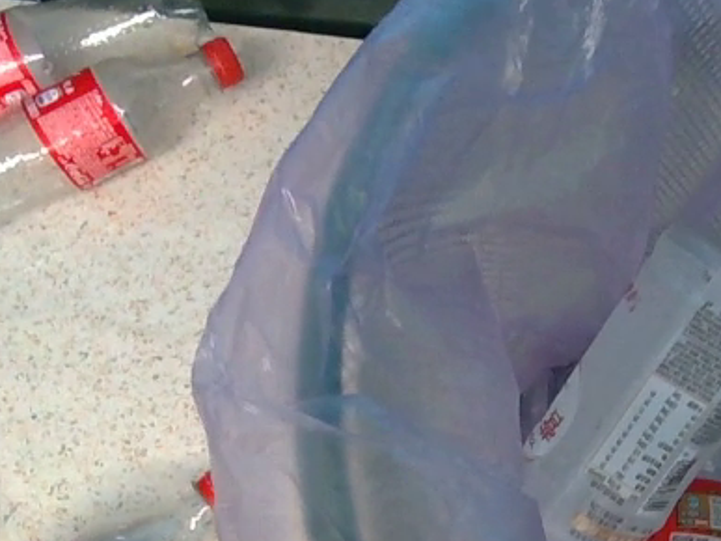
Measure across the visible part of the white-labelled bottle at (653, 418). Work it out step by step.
Real size ~ 5.9 cm
Endpoints: (582, 360), (702, 458)
Size in the image = sqrt((702 - 582)**2 + (458 - 360)**2) = 155 px
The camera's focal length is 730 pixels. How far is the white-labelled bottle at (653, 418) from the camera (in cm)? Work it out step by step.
Distance = focal length * real size / size in the image = 730 * 5.9 / 155 = 27.8 cm
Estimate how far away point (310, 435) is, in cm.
10.8
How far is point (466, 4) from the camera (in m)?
0.13
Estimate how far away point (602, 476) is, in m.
0.28
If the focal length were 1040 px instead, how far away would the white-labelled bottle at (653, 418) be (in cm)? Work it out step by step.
Distance = focal length * real size / size in the image = 1040 * 5.9 / 155 = 39.6 cm
